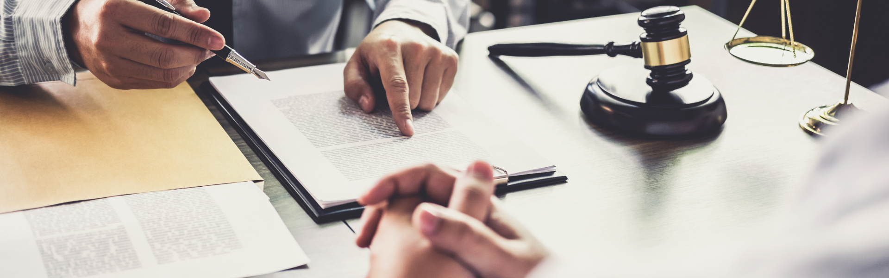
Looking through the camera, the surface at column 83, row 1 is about 0.688 m away.
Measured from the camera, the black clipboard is 0.552 m away.
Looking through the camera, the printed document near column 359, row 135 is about 0.652 m away.
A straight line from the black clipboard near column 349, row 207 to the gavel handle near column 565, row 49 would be 0.339 m long.
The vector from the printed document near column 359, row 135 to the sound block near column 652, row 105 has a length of 0.234 m.
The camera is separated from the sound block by 0.667 m.
